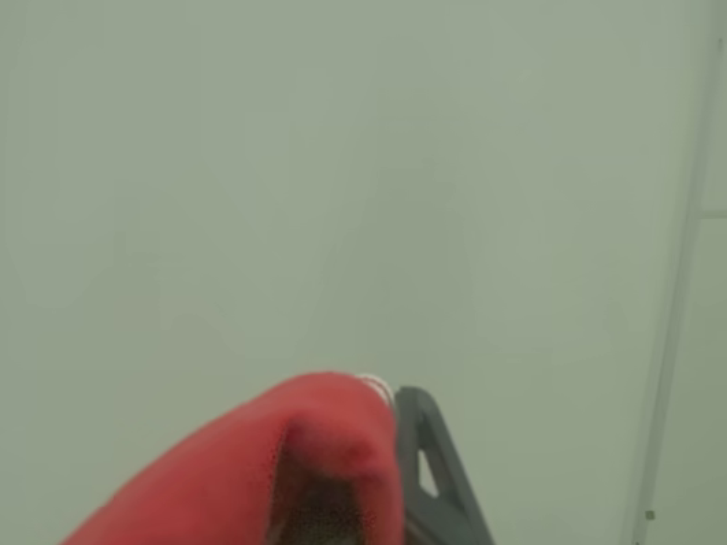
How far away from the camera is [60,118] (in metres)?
0.490

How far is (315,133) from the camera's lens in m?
0.629

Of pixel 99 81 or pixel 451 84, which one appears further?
pixel 451 84

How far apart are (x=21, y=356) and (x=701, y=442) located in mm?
970

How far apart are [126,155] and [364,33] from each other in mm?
258

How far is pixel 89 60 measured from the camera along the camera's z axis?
499 millimetres

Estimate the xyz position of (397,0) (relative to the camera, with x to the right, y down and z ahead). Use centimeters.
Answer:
(3.1, -25.6, 67.5)

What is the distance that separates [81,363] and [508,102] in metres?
0.534

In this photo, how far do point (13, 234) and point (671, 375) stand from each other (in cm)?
96.4

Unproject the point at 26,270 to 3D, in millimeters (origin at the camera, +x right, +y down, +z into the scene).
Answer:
(-237, -1, 481)

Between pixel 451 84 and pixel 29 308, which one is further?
pixel 451 84

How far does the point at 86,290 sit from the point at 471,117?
443 millimetres

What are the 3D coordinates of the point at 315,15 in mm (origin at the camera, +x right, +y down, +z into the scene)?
(-43, -221, 616)

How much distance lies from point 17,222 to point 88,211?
49 mm

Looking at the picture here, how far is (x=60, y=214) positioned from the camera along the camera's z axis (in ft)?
1.619

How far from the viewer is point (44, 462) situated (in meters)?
0.497

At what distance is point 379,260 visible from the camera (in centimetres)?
69.5

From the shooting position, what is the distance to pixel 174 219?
0.550m

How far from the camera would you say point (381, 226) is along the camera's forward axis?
27.22 inches

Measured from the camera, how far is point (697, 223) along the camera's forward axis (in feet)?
3.558
